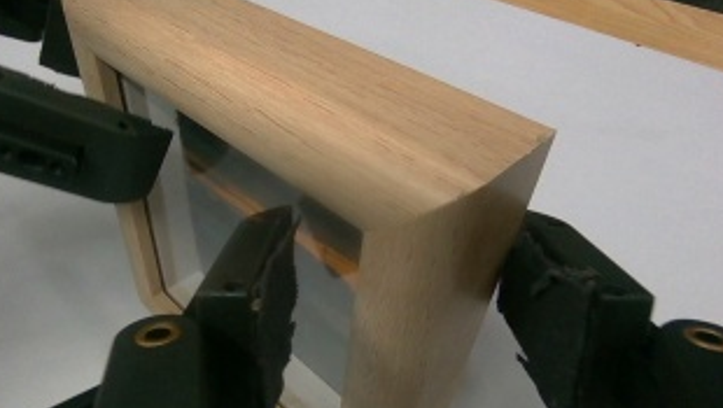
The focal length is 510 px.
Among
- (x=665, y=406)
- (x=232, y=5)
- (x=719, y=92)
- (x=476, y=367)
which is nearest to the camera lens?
(x=665, y=406)

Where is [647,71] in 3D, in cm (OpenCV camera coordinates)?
(15.4, -7.1, 27.9)

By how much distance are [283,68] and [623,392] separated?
2.85 inches

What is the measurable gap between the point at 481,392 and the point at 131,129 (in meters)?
0.136

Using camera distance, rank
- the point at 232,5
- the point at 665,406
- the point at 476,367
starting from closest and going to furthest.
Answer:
the point at 665,406 < the point at 232,5 < the point at 476,367

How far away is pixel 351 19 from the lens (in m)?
0.341

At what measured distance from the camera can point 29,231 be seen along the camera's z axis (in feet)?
0.778

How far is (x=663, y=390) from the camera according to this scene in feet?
0.206

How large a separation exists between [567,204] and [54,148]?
0.193 meters

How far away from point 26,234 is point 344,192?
0.230m

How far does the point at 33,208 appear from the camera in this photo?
0.247 metres

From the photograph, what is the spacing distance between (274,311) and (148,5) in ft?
0.224

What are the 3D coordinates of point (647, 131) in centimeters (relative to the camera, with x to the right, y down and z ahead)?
(13.8, -3.5, 24.9)

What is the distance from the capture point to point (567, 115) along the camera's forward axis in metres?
0.261

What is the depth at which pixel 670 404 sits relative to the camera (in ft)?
0.198

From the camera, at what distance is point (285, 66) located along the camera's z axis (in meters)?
0.087

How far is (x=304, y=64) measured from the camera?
0.088 m

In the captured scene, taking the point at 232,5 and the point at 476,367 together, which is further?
the point at 476,367

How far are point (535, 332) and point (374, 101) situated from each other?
0.150 feet

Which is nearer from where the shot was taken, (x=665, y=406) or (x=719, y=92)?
(x=665, y=406)

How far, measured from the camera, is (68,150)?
0.116m

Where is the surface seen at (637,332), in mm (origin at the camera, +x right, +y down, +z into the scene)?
(38, 18, 69)
